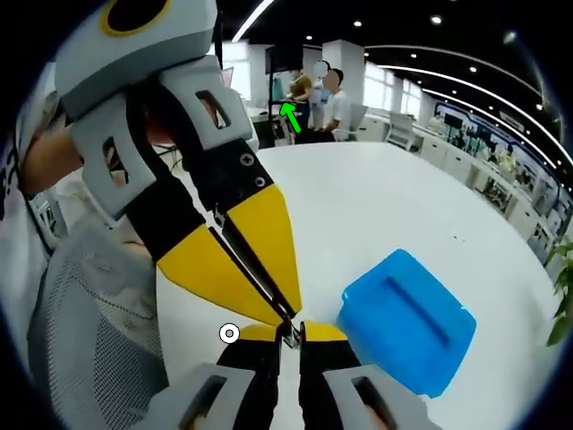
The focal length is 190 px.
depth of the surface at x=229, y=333 19 centimeters.
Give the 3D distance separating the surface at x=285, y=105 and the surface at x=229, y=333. 222 centimeters.
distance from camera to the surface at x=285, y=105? 183 centimeters.
